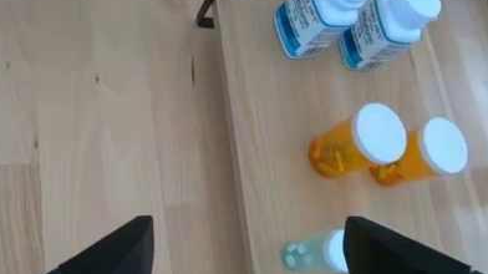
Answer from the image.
1. Is the white-capped bottle at pixel (316, 14) in the direction the gripper goes when it moves right in the camera image?
Yes.
2. Printed on a clear overhead transparency and flipped over, which side of the white-capped bottle at pixel (316, 14) would the round white cap at pixel (416, 5) show up on, left or right?
Left.
